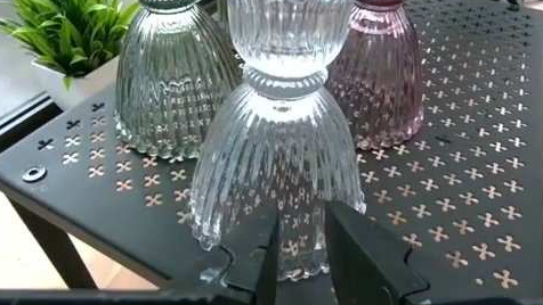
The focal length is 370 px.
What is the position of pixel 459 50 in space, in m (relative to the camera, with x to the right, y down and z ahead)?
(0.123, -0.067, 0.243)

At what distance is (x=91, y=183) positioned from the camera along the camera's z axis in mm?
151

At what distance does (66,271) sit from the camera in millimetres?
222

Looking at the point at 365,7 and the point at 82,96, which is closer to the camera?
the point at 365,7

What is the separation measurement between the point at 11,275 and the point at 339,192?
10.60 inches

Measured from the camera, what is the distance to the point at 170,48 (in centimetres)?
14.7

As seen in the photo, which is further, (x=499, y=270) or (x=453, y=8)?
(x=453, y=8)

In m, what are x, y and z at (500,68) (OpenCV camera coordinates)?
(0.141, -0.052, 0.227)

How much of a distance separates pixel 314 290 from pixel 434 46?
0.198 metres

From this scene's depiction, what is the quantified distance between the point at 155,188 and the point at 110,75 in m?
0.241

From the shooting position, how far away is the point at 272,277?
3.05 inches

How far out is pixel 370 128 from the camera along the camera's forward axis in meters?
0.166

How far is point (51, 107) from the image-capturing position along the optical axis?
38.8cm

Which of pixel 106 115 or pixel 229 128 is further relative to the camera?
pixel 106 115

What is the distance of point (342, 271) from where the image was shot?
88 mm

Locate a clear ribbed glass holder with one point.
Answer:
[284,145]

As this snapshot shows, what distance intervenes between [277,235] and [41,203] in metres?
0.108

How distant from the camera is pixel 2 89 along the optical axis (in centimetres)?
186.9
